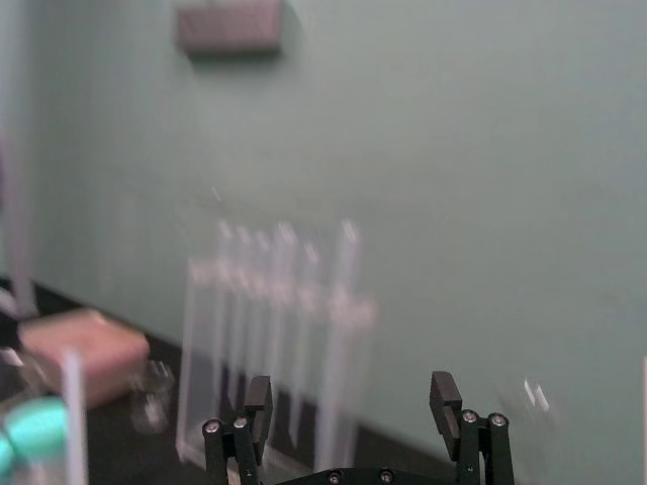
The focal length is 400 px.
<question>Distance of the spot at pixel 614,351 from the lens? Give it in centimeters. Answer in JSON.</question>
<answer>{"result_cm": 55.4}</answer>
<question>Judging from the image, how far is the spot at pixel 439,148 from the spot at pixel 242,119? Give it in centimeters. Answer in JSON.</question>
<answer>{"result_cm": 40.8}</answer>
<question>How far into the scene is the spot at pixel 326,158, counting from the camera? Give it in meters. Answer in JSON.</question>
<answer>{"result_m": 0.734}</answer>
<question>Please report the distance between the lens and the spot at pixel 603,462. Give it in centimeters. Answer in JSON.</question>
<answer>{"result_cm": 57.4}</answer>
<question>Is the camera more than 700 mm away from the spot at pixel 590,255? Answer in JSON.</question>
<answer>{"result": false}</answer>
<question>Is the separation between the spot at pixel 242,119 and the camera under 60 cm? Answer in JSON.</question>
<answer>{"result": false}</answer>
